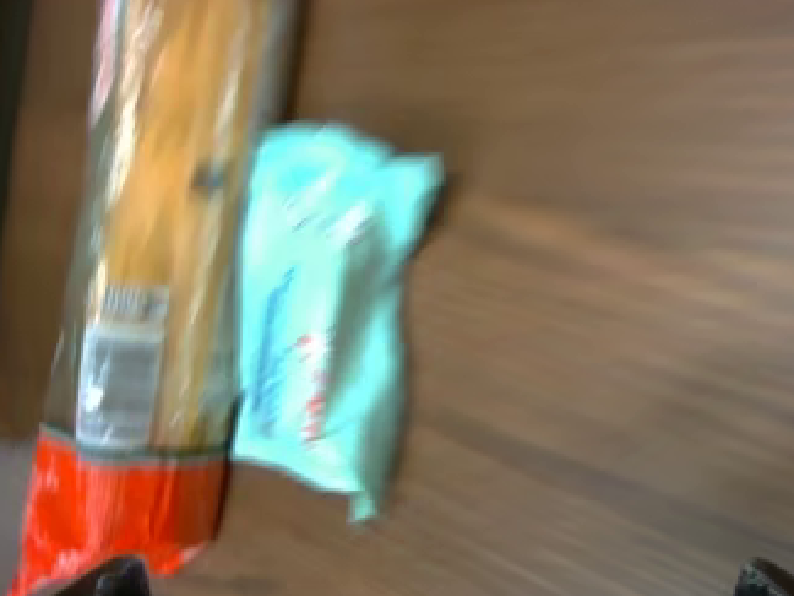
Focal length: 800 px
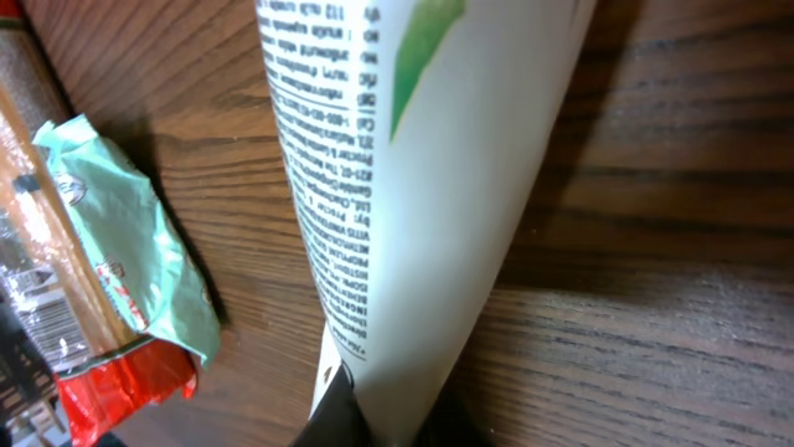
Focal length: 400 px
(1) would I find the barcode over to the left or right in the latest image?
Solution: Left
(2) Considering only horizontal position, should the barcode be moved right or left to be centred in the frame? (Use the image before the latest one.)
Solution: Right
